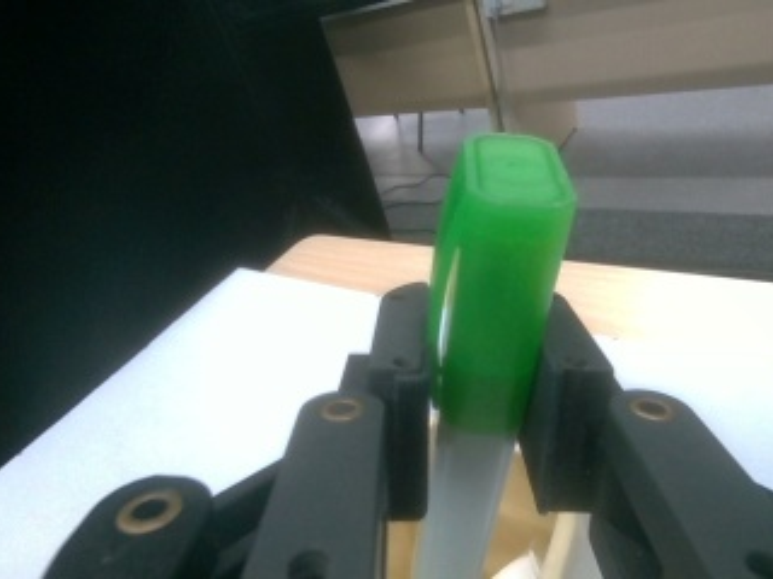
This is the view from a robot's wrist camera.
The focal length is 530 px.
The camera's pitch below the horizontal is 32°.
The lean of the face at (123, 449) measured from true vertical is 88°.
